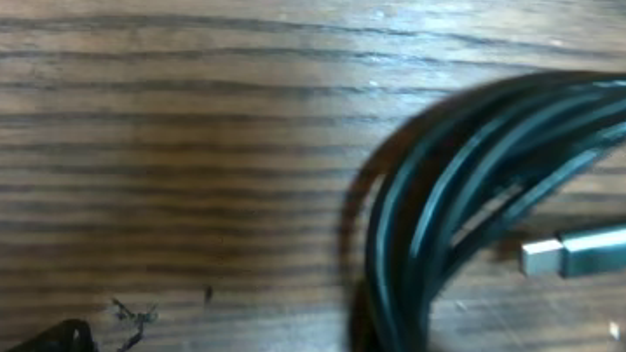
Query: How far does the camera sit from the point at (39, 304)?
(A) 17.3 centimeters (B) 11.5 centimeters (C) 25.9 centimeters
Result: (B)
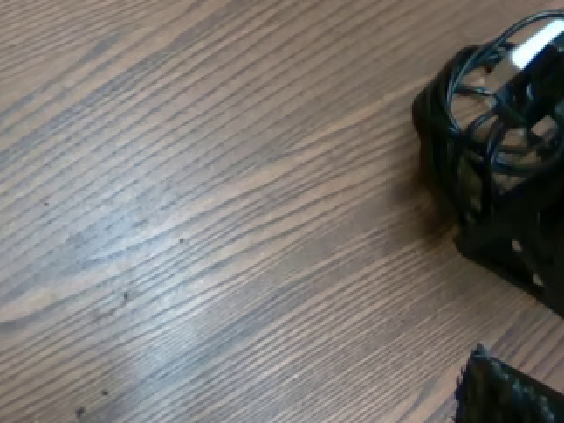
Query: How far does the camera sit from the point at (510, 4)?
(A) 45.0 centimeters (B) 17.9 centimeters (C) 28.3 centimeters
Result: (A)
